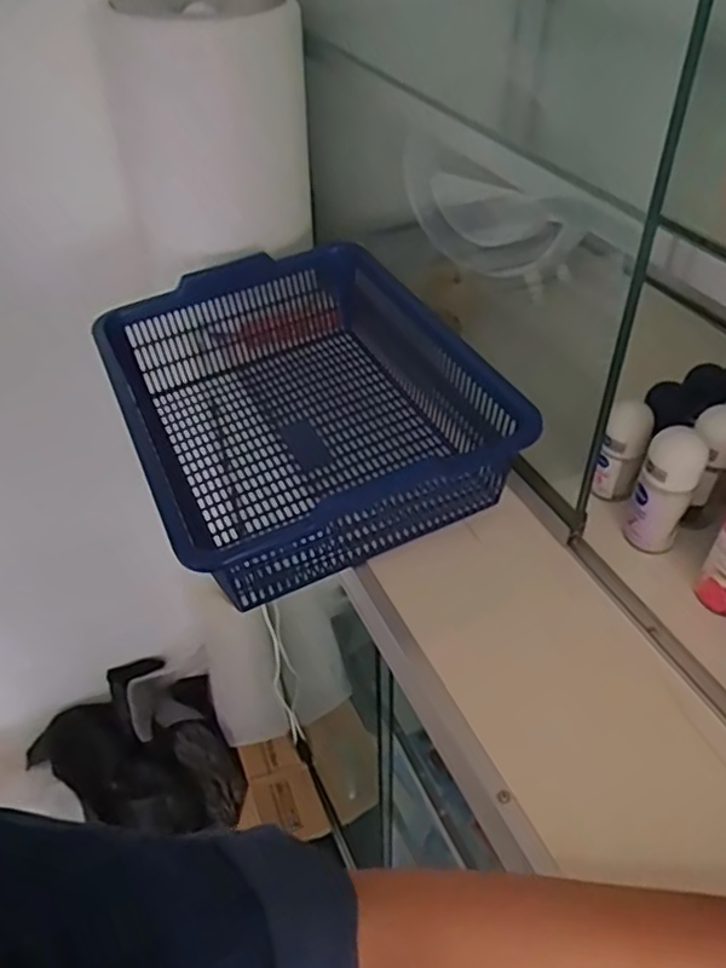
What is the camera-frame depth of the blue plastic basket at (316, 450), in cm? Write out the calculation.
Edges: (178, 560), (536, 407)
Real size across the view ≈ 33.5 cm
Size in pixels = sqrt((536 - 178)^2 + (560 - 407)^2) = 389 px
Focal length ≈ 710 px
Distance = focal length * real size / size in pixels = 710 * 33.5 / 389 = 61.1 cm
